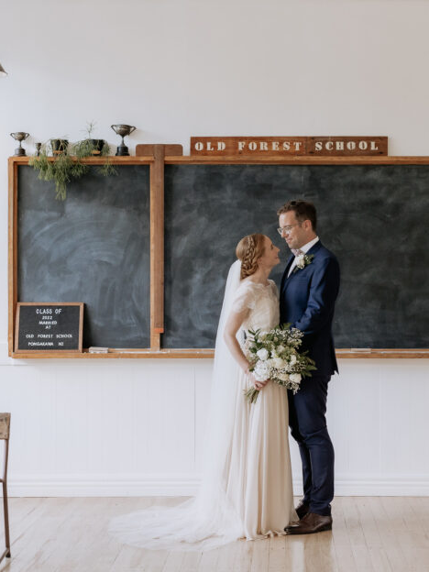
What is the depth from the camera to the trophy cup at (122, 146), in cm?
532.8
